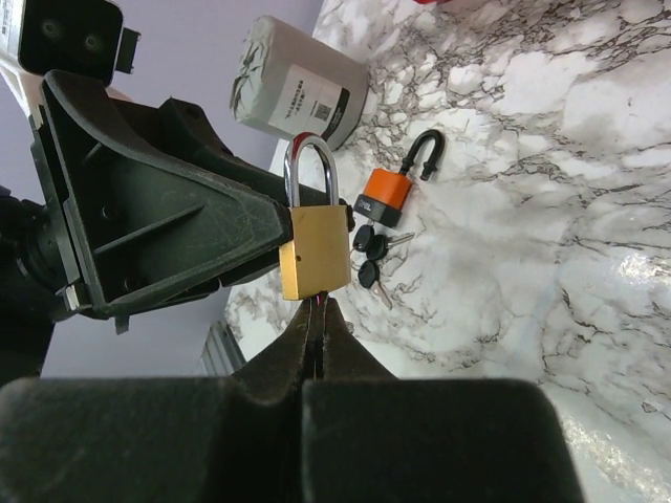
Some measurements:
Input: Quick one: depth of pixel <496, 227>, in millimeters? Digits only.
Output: 253
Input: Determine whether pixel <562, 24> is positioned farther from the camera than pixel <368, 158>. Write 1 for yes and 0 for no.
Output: 0
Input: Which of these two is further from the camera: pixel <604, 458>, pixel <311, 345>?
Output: pixel <604, 458>
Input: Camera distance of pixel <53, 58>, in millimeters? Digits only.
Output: 185
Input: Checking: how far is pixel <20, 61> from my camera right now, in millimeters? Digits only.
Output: 175
